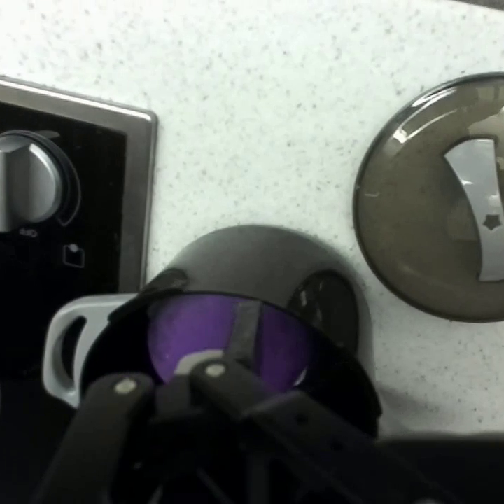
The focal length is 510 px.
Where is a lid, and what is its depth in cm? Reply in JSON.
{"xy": [491, 190], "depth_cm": 20.8}
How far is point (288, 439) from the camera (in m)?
0.086
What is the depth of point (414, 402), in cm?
27.4
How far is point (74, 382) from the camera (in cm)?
20.4
